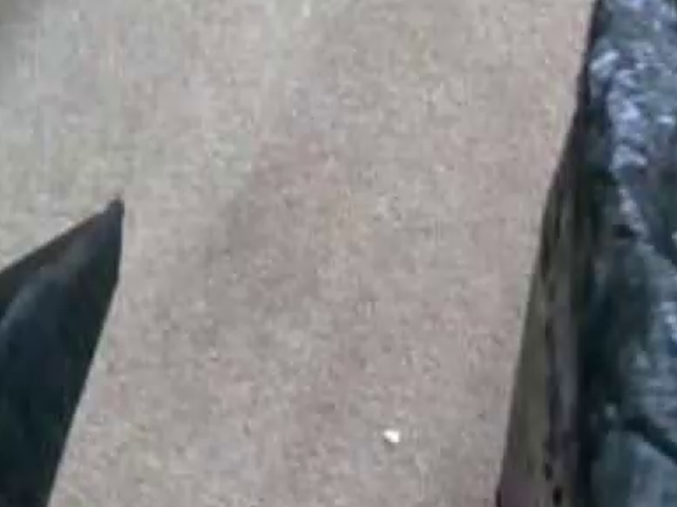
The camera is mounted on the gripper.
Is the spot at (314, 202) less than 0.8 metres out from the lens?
yes

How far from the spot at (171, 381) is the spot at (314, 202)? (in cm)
9 centimetres

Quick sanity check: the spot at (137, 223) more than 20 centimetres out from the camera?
yes

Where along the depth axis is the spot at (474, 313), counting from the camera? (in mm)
375 millimetres

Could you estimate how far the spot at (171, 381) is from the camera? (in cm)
36 centimetres

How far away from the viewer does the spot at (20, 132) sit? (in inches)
16 inches

